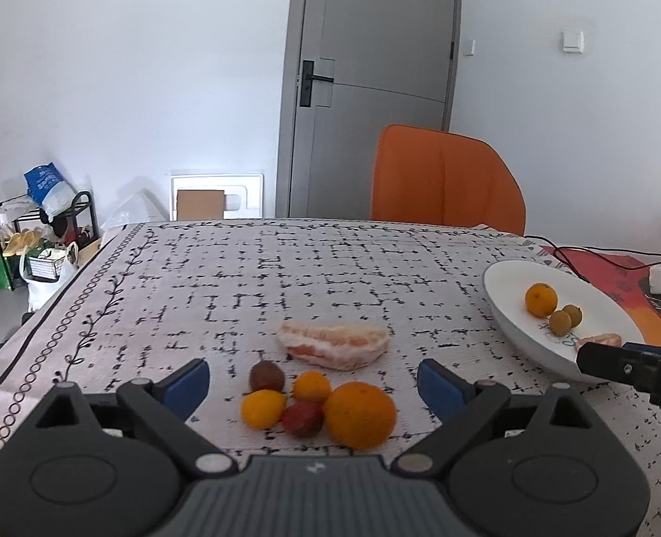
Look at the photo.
What's the depth of the brown fruit at pixel (266, 376) in this frame? Tell me briefly.
It's 20.5 centimeters away.
Which is at a greater distance from the camera, the patterned tablecloth at pixel (273, 268) or the yellow-orange fruit at pixel (264, 409)? Tell me briefly.
That's the patterned tablecloth.
What's the camera's distance to the bigger orange at pixel (359, 415)? Tell me briefly.
It's about 17.2 centimeters away.
